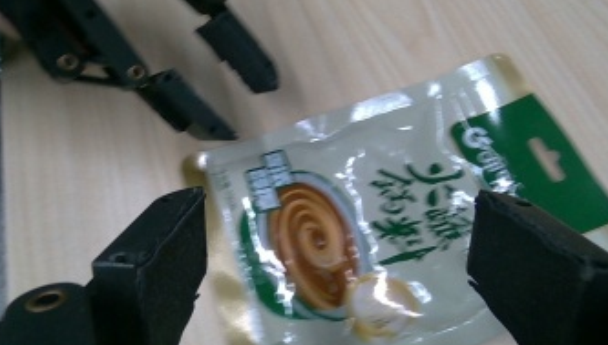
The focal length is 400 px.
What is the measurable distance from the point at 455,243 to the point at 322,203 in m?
0.066

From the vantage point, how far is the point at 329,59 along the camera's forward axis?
23.6cm

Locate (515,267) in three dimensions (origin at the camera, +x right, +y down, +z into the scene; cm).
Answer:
(4.4, 2.0, 8.2)

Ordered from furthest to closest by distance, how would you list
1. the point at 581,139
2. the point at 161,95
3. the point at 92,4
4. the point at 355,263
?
the point at 581,139 > the point at 355,263 > the point at 161,95 > the point at 92,4

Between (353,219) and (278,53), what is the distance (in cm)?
11.2

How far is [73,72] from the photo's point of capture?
141 millimetres

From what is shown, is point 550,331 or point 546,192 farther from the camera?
point 546,192

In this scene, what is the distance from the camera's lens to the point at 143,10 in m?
0.257

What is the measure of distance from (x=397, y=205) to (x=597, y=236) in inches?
3.75

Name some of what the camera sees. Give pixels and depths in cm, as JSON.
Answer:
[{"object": "packet", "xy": [369, 229], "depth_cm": 19.1}]

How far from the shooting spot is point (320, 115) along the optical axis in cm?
22.0

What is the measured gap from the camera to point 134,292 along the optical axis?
65 mm

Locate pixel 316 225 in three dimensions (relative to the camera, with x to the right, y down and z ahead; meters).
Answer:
(0.006, 0.026, 0.191)

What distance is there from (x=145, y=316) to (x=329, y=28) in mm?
217

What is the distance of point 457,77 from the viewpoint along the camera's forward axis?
8.93 inches

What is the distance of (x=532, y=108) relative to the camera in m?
0.216

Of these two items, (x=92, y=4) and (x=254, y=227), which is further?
(x=254, y=227)

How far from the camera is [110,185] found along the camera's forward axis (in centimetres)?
20.7
